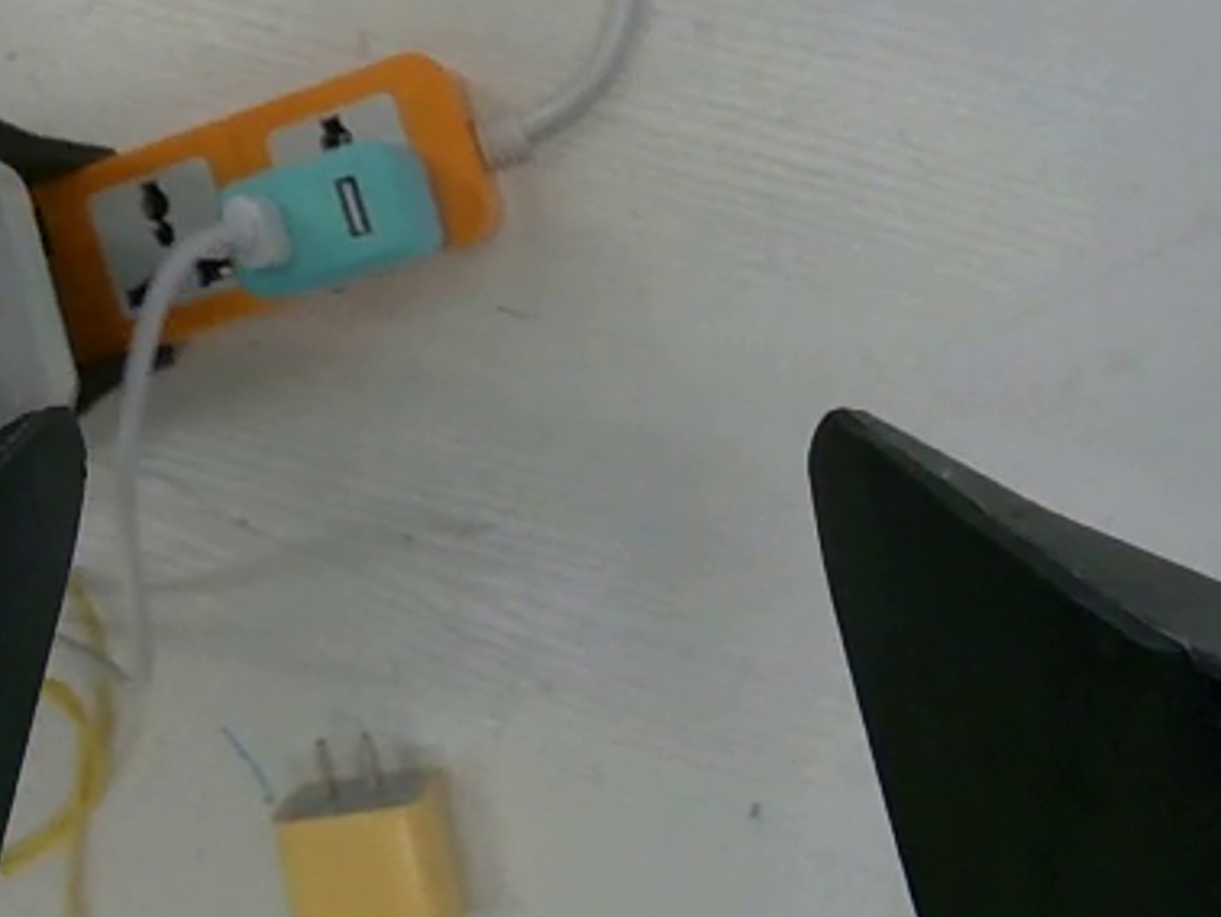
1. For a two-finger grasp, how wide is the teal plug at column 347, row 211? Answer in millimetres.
39 millimetres
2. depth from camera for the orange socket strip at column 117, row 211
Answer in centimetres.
Close to 31.5 centimetres.
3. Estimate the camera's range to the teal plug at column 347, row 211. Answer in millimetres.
Approximately 289 millimetres.
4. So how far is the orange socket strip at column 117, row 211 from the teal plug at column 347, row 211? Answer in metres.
Best guess: 0.064 metres.
